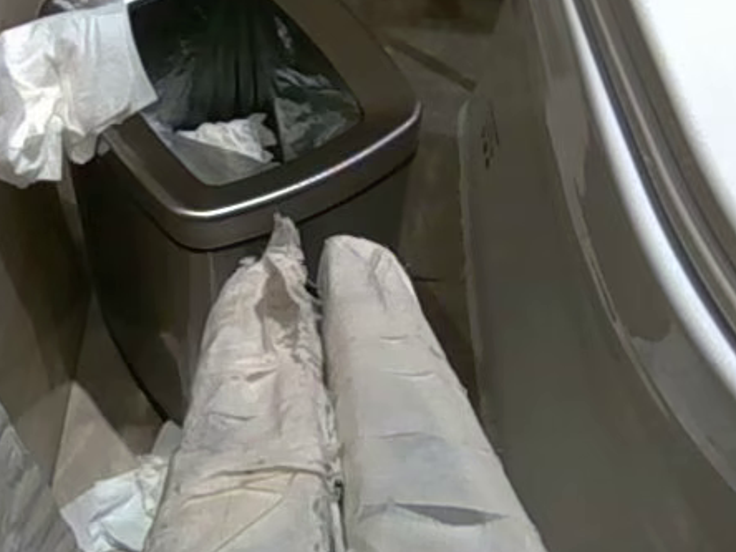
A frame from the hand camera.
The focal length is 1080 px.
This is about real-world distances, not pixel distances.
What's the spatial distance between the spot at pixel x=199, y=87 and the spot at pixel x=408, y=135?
0.223 metres
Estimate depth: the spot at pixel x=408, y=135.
0.645 metres
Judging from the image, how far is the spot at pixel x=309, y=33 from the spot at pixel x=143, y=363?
0.261 metres
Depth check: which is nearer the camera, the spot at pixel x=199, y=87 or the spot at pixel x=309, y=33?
The spot at pixel x=309, y=33
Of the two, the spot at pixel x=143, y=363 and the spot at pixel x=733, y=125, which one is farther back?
The spot at pixel x=143, y=363
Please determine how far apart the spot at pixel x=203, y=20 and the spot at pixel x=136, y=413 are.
0.309 metres
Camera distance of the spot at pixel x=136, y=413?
0.836 metres
